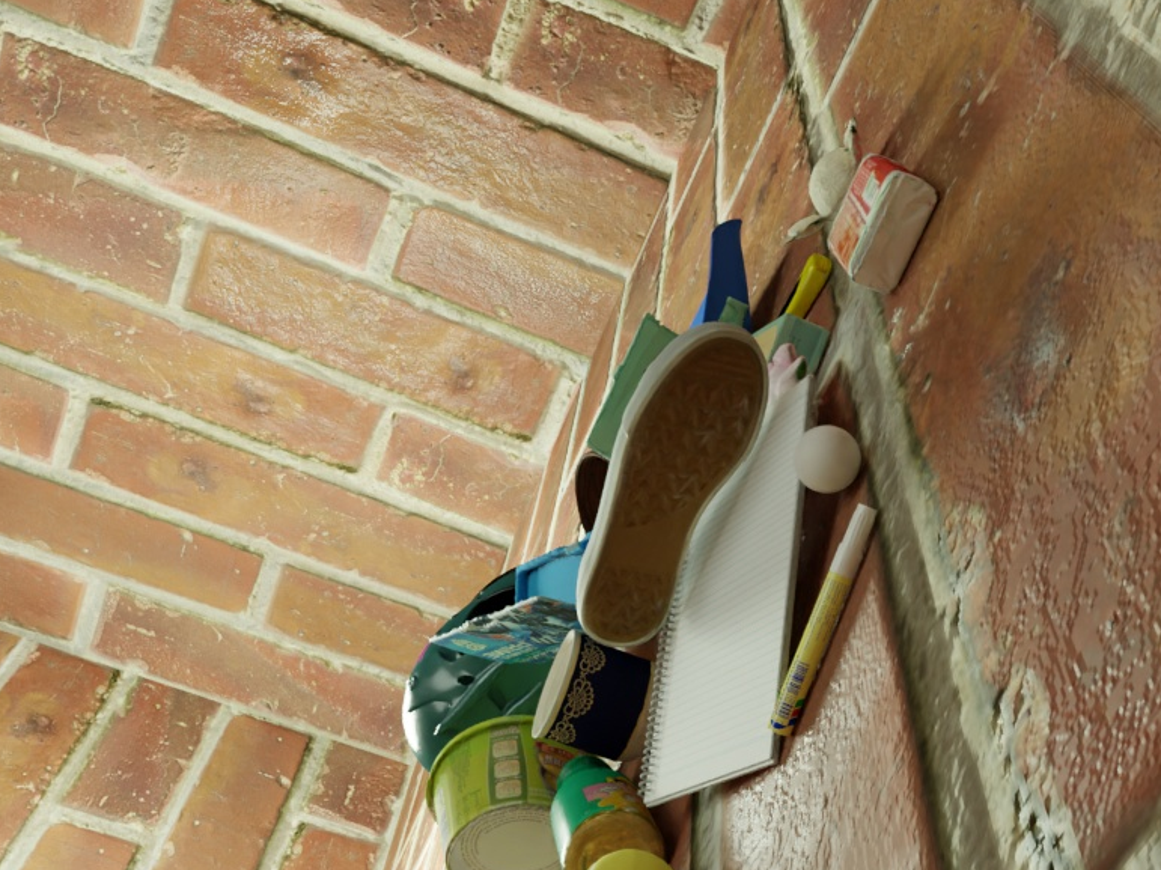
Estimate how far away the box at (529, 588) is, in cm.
113.8
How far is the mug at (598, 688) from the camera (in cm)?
107.1
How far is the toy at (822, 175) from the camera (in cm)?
107.8
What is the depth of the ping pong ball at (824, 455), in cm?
81.9
